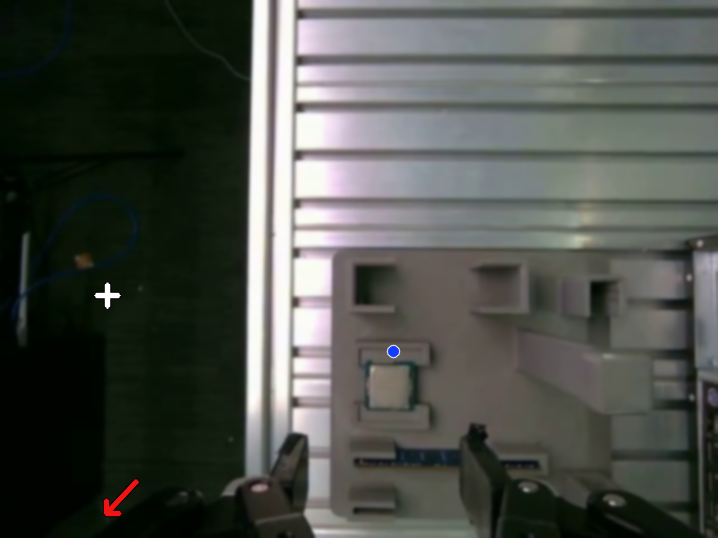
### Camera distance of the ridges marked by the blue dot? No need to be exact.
~34 centimeters

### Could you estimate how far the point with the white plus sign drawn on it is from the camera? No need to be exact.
~123 centimeters

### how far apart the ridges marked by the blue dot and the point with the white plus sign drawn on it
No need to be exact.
~115 centimeters

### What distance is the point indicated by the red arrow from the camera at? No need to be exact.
~121 centimeters

